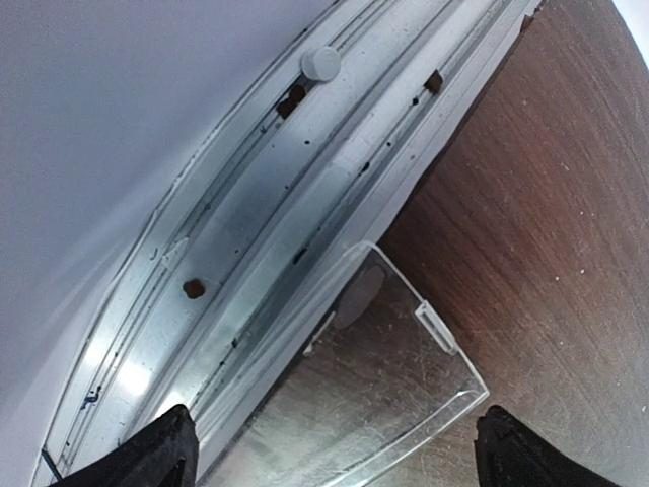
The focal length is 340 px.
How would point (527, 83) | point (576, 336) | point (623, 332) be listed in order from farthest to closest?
point (623, 332) → point (576, 336) → point (527, 83)

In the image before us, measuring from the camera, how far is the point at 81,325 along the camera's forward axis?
0.396 ft

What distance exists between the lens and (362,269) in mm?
107

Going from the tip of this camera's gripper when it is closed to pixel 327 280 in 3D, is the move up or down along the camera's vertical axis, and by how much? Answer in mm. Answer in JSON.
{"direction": "up", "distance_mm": 45}

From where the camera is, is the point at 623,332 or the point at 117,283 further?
the point at 623,332

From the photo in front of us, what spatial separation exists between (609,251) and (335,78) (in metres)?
0.172

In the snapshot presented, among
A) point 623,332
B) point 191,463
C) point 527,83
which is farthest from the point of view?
point 623,332

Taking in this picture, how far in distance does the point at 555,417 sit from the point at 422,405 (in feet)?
0.363

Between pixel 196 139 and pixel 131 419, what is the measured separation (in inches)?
5.34

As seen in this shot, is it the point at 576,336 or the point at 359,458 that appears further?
the point at 576,336

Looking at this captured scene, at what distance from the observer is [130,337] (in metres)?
0.130

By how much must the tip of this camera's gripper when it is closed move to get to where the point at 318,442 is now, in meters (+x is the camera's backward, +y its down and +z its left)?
(-0.020, 0.017, 0.006)

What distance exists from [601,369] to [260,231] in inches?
8.93

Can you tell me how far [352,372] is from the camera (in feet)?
0.368

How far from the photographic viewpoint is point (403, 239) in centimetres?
10.9

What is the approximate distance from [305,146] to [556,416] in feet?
0.675

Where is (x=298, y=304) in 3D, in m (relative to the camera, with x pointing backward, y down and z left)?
(-0.108, 0.016, 0.011)

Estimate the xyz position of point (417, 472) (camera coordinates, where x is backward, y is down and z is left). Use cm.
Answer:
(-13.2, 10.0, -3.9)

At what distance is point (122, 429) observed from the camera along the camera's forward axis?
0.134 metres

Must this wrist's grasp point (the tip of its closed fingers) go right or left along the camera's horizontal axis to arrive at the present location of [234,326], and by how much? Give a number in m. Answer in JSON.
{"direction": "left", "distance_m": 0.036}

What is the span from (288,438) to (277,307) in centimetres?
4.8

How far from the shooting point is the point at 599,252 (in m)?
0.145

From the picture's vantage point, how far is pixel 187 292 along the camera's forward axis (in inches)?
5.32

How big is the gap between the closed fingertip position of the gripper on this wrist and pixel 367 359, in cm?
2.8

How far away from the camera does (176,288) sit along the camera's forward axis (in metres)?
0.134

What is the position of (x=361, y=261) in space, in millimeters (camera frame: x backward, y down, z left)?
(-107, 2, -9)

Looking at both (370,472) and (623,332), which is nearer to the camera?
(370,472)
